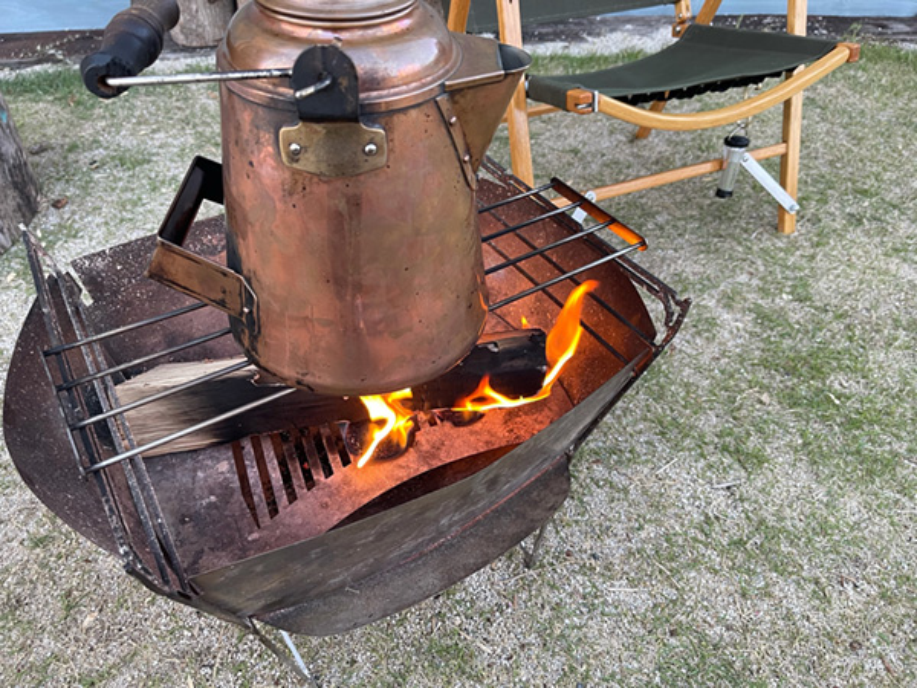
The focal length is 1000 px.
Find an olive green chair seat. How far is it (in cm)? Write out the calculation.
Position in the image: (690, 68)
Endpoints: (528, 92), (833, 43)
Span in the image = √((833 - 528)² + (92 - 43)²) = 309 px
Real span ≈ 39.5 cm
Depth = focal length · real span / span in the image = 1000 · 39.5 / 309 = 127.8 cm
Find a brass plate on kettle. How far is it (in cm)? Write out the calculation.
Position in the image: (333, 149)
Endpoints: (280, 146), (387, 150)
Span in the image = √((387 - 280)² + (150 - 146)²) = 107 px
Real span ≈ 6.3 cm
Depth = focal length · real span / span in the image = 1000 · 6.3 / 107 = 58.9 cm
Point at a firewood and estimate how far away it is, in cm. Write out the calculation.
Position in the image: (306, 407)
Endpoints: (126, 416), (544, 367)
Span in the image = √((544 - 126)² + (416 - 367)²) = 421 px
Real span ≈ 36.0 cm
Depth = focal length · real span / span in the image = 1000 · 36.0 / 421 = 85.5 cm
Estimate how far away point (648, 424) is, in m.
1.072
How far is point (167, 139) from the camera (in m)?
1.610
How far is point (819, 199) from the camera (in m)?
1.432
